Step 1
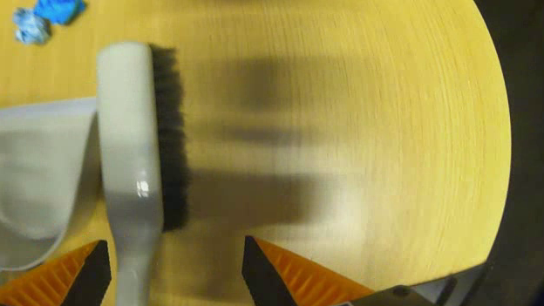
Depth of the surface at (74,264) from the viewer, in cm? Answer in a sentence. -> Relative to the camera, the surface at (74,264) sits at a depth of 9.5 centimeters.
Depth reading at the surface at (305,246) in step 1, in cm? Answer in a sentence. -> The surface at (305,246) in step 1 is at a depth of 19.7 centimeters.
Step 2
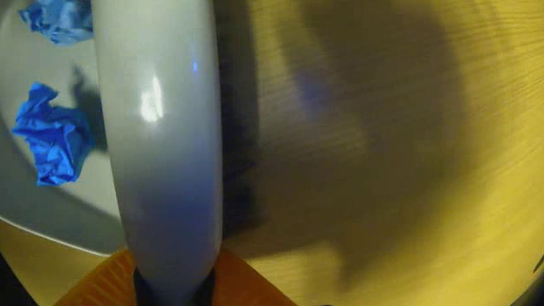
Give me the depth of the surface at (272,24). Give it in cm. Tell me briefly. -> The camera depth at the surface at (272,24) is 10.6 centimeters.
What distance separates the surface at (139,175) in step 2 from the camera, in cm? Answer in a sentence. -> In camera coordinates, the surface at (139,175) in step 2 has a depth of 7.5 centimeters.
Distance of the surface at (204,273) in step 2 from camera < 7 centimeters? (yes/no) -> no
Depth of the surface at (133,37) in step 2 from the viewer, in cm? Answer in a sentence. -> Measured from the camera, the surface at (133,37) in step 2 is 6.3 centimeters away.
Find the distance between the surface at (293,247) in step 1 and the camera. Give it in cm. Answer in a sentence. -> In camera coordinates, the surface at (293,247) in step 1 has a depth of 19.7 centimeters.
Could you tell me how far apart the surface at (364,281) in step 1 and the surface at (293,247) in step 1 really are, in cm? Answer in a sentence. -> Measured point to point, the surface at (364,281) in step 1 and the surface at (293,247) in step 1 are 7.4 centimeters apart.
